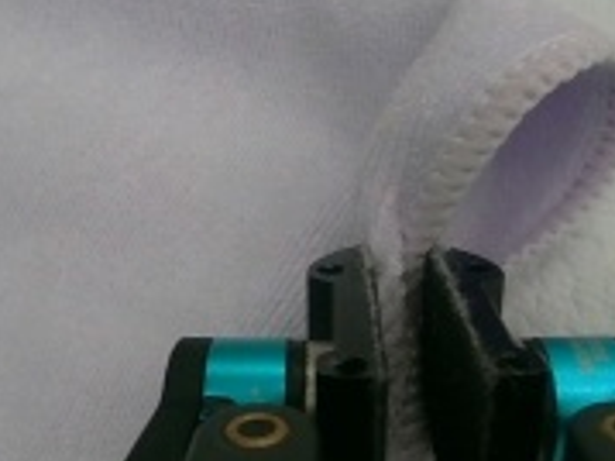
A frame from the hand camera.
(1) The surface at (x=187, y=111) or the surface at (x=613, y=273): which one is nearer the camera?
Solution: The surface at (x=613, y=273).
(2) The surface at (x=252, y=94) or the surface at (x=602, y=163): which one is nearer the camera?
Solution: The surface at (x=602, y=163).
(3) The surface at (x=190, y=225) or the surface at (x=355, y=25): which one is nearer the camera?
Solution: The surface at (x=190, y=225).
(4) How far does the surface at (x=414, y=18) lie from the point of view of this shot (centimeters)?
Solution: Its depth is about 14.3 cm.
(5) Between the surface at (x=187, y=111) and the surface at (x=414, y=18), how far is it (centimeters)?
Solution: The distance is about 4.6 cm.
